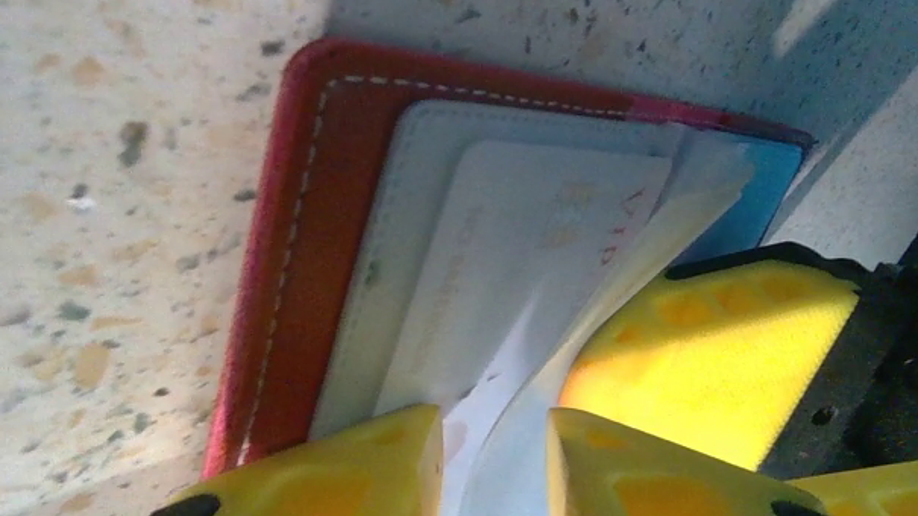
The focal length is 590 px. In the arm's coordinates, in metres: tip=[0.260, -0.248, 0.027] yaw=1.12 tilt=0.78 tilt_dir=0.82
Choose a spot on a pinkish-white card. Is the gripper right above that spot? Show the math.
Pinkish-white card: at (531, 252)
Spot straight below the gripper: (456, 401)
Gap right in the image ≈ 0.017 m
Gap up in the image ≈ 0.023 m
Image right, in the arm's axes = (cos(yaw), sin(yaw)) = (cos(1.12), sin(1.12)) = (0.436, 0.900)
Image up, in the arm's axes = (-sin(yaw), cos(yaw)) = (-0.900, 0.436)
Move = gap right × image right + gap up × image up = 0.017 × (0.436, 0.900) + 0.023 × (-0.900, 0.436) = (-0.013, 0.025) m
New position = tip + move = (0.260, -0.248) + (-0.013, 0.025) = (0.247, -0.223) m
Distance to move = √((-0.013)² + 0.025²) = 0.028 m
Lined up (within 0.02 m)? 0.028 ≥ 0.02, so no
